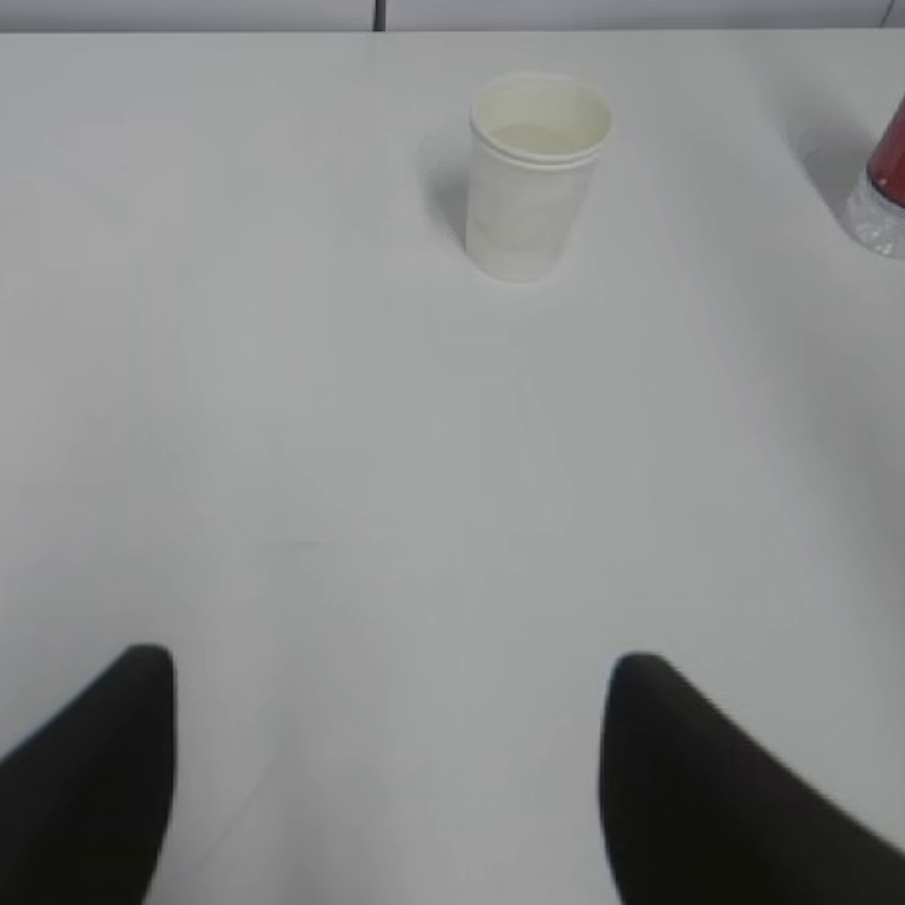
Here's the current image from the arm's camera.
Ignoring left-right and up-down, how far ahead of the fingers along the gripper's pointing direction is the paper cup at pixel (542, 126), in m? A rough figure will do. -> 0.43
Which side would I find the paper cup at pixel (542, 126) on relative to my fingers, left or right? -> right
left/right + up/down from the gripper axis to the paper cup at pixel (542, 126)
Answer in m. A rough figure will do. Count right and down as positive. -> 0.08, -0.04
